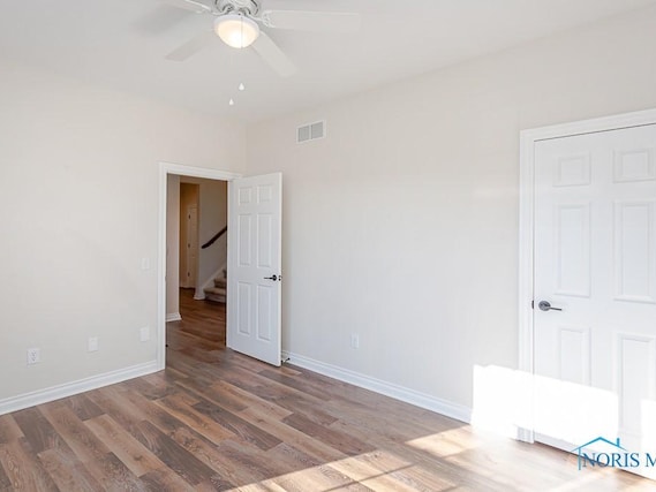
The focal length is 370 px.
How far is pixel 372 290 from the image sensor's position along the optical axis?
3.43 metres

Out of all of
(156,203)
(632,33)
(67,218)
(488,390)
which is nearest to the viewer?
(632,33)

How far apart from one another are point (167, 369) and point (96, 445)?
1424mm

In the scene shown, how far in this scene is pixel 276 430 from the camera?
8.82 feet

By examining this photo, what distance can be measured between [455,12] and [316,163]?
195cm

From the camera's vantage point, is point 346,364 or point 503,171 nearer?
point 503,171

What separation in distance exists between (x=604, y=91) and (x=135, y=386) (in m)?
4.32

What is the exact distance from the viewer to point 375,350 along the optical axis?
341cm

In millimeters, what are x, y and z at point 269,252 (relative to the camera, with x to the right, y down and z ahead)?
(-643, 76, 4087)

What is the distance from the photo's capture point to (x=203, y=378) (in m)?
3.66

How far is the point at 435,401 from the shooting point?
9.84ft

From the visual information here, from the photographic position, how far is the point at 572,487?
2077 millimetres

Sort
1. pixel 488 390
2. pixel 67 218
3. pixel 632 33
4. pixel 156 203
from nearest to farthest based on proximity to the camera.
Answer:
pixel 632 33 < pixel 488 390 < pixel 67 218 < pixel 156 203

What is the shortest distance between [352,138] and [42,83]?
8.76ft

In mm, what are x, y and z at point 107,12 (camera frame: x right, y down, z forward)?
(-1331, -1416, 2265)

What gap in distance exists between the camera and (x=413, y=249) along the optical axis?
315cm

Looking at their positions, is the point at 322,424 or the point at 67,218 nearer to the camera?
the point at 322,424

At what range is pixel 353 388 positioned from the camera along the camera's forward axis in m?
3.44

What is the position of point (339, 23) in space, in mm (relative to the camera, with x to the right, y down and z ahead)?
(57, -1095, 1834)

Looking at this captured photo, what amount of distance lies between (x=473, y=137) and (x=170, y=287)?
17.0 ft

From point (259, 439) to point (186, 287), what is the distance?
24.2 feet

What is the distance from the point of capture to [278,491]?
2.05 meters

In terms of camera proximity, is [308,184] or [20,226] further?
[308,184]
